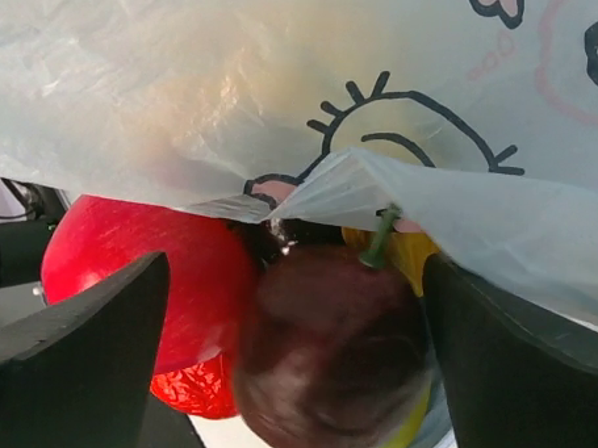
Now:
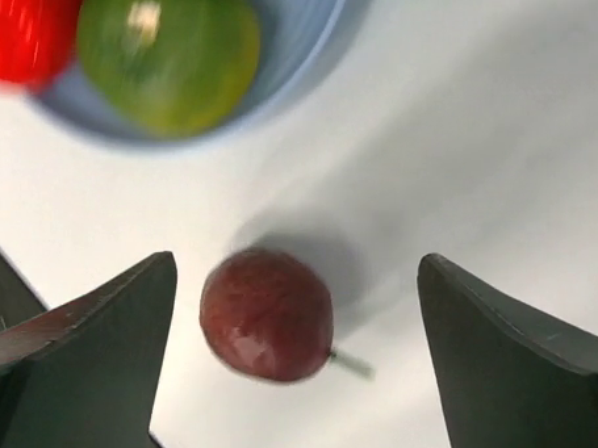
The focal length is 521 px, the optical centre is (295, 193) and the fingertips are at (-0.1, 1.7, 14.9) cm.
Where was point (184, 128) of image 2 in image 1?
out of view
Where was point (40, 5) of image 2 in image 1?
[221, 366]
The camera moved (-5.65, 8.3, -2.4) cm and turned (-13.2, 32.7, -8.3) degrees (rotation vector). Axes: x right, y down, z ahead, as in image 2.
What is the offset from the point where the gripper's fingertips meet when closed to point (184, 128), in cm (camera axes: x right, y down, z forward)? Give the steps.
Match in image 1: out of view, so can't triangulate
Estimated depth ≈ 21.3 cm
Right of the camera = (x − centre x) × depth ÷ focal length = (184 − 295) × 21.3 ÷ 521 = -4.5 cm
Down from the camera = (y − centre y) × depth ÷ focal length = (128 − 193) × 21.3 ÷ 521 = -2.7 cm
From the fingertips = (right, down, depth) − fingertips = (-4.5, -2.7, 21.3) − (-0.1, 1.7, 14.9) = (-4.4, -4.4, 6.4) cm
Between the fingers? no
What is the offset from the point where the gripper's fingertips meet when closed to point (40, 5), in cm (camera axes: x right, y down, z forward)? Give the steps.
Match in image 1: (221, 366)
Lens distortion: small
With the camera's turn undone = (221, 366) rotated by (13.2, -32.7, 8.3) degrees = (-164, 229)
Parallax in y = 229 − 5 = 224 px
Pixels from centre = 229 − 193 = 36 px
Depth = (focal length × move down − pixels from centre × move ahead) ÷ parallax = (521 × 8.3 − 36 × (-2.4)) ÷ 224 = (4324.3 − (-86.4)) ÷ 224 = 4410.7 ÷ 224 = 19.7 cm
Right of the camera = (x − centre x) × depth ÷ focal length = (40 − 295) × 19.7 ÷ 521 = -9.6 cm
Down from the camera = (y − centre y) × depth ÷ focal length = (5 − 193) × 19.7 ÷ 521 = -7.1 cm
From the fingertips = (right, down, depth) − fingertips = (-9.6, -7.1, 19.7) − (-0.1, 1.7, 14.9) = (-9.5, -8.8, 4.8) cm
Between the fingers? no
